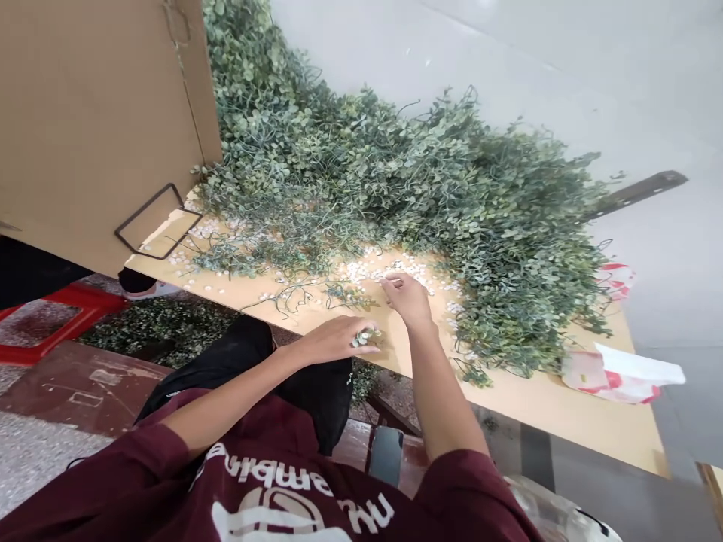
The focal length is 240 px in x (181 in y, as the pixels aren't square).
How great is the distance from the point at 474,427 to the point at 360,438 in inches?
14.15

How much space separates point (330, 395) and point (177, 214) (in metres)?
0.575

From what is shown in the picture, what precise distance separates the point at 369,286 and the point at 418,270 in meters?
0.145

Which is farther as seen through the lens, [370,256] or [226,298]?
[370,256]

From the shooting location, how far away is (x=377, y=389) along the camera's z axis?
1161 mm

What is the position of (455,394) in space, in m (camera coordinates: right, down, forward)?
(0.122, 0.223, 0.355)

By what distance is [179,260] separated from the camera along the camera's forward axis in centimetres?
36.9

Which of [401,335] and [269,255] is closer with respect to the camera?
[269,255]

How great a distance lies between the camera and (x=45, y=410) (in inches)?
13.61

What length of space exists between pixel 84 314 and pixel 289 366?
1005mm

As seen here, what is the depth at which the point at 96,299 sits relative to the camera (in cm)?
79.9

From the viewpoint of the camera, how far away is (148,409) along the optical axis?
1.265 ft

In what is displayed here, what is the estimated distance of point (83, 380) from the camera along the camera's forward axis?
0.387m

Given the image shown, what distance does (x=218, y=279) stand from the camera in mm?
383

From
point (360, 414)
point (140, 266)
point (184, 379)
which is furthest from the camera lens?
point (360, 414)

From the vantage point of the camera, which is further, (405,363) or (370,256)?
(370,256)

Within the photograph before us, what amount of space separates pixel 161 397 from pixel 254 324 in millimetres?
258

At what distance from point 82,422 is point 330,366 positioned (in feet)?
1.659

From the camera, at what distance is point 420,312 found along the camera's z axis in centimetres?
41.9

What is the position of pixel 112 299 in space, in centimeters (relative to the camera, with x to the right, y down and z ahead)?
(-108.2, 16.5, 84.6)

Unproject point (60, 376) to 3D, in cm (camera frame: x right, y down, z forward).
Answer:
(-61.5, 29.1, 37.5)

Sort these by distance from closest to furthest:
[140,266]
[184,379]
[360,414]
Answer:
[140,266] < [184,379] < [360,414]

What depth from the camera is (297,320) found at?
0.411 m
